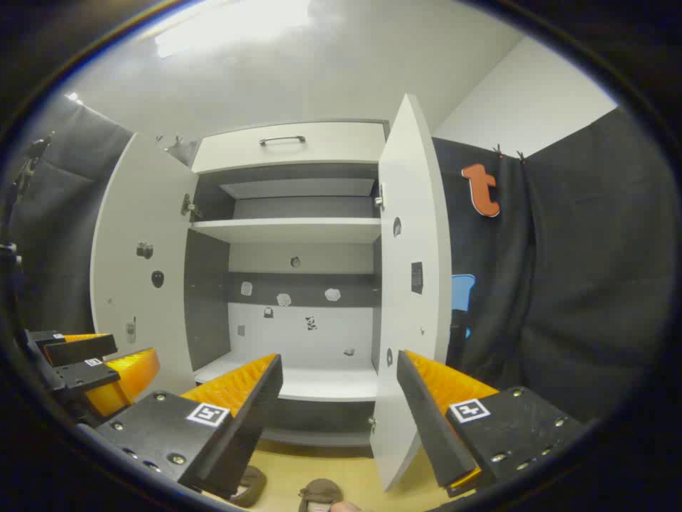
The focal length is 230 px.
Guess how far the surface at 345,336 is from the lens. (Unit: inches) 28 in
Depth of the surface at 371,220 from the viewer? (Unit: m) 0.47 m
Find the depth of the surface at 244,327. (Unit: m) 0.71 m
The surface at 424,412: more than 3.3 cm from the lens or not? yes
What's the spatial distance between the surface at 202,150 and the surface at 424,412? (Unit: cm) 70 cm
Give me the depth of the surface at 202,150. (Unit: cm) 47 cm
